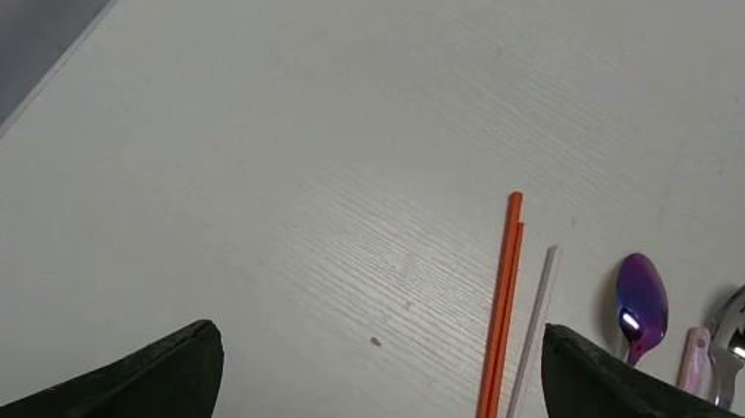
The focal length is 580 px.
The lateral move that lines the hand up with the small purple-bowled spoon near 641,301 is 15 centimeters right.
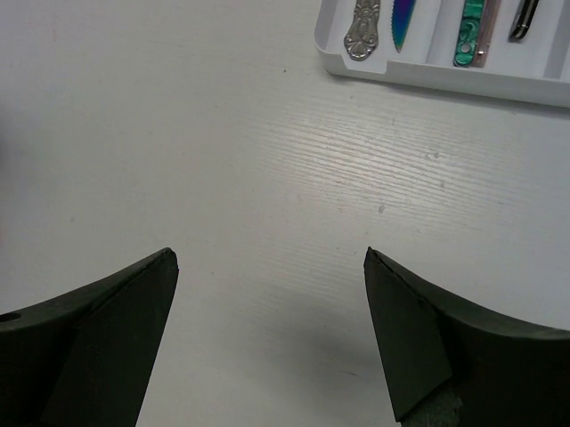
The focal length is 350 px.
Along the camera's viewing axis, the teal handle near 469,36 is 24 centimeters out.
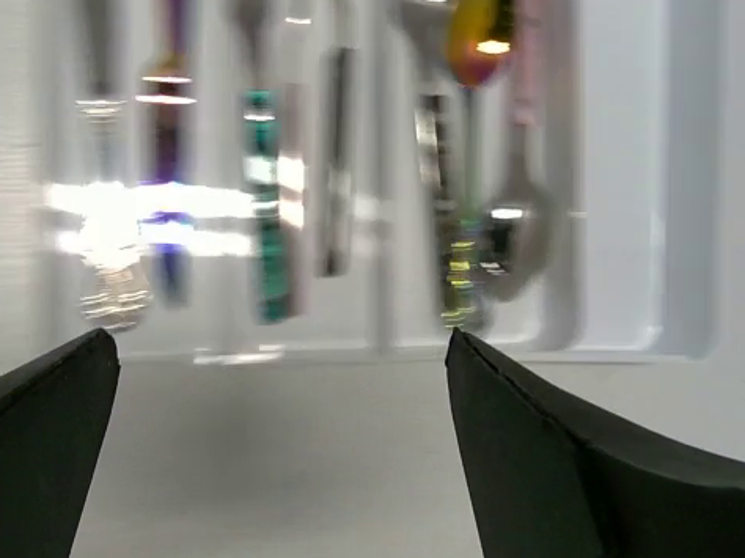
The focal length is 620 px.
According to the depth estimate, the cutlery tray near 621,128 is 37 centimeters from the camera.
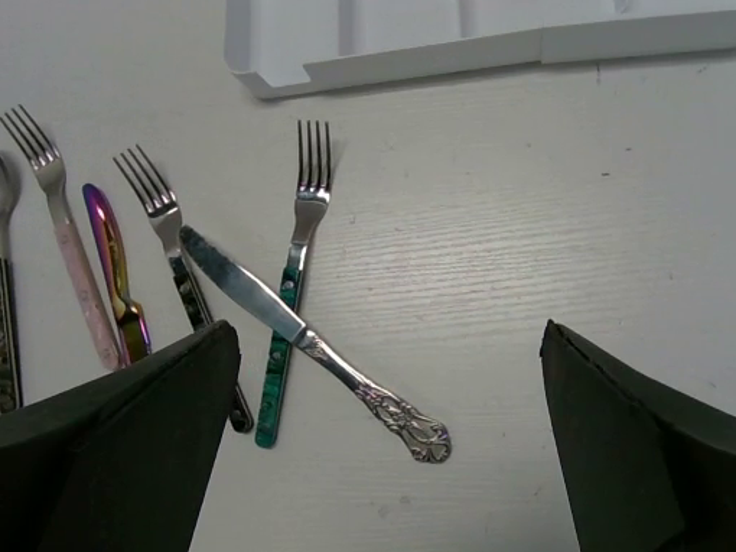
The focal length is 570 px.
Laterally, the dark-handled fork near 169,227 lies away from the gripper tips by 17 centimeters left.
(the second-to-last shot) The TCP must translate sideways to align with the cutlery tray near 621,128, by 19 centimeters right.
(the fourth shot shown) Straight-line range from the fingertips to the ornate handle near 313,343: 23 centimeters.
